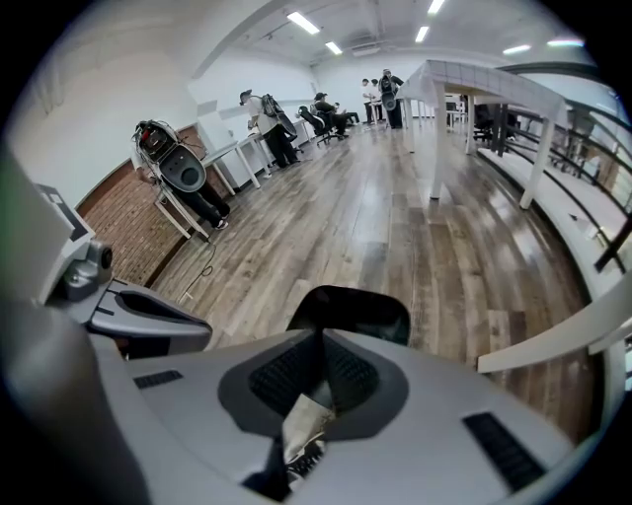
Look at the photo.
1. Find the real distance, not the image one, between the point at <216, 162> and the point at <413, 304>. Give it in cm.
~309.9 cm.
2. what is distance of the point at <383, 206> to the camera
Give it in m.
~0.855 m.
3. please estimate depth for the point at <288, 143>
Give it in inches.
~87.1 in.
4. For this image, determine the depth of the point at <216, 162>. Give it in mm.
~2014 mm.
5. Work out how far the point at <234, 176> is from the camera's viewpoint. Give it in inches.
~87.7 in.
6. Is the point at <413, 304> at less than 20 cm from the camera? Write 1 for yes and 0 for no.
0
